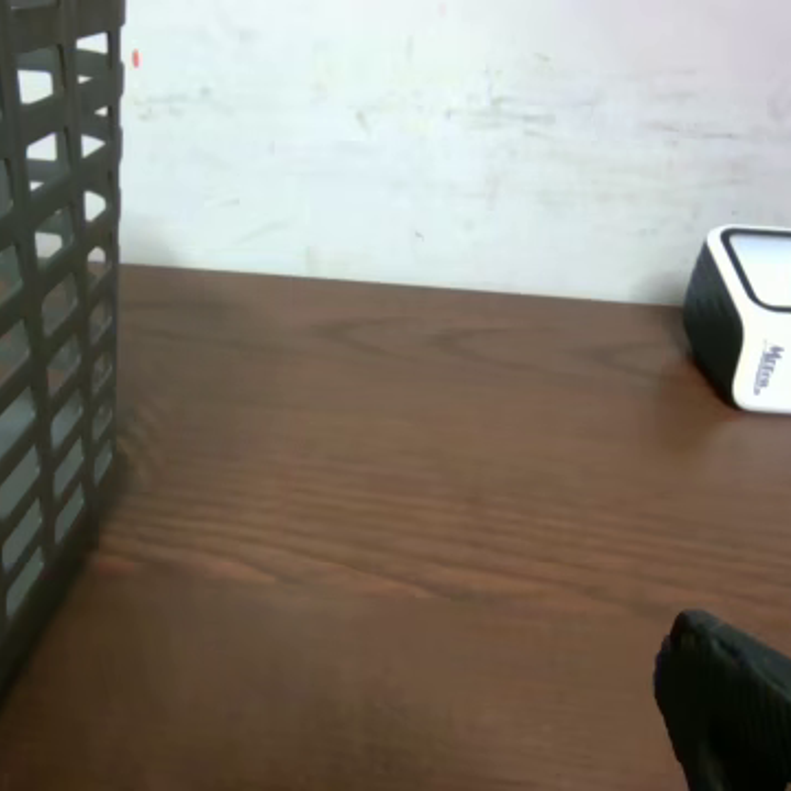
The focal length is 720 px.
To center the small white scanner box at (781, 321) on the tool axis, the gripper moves 281mm right and 76mm down.
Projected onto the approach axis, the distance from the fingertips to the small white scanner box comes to 335mm.
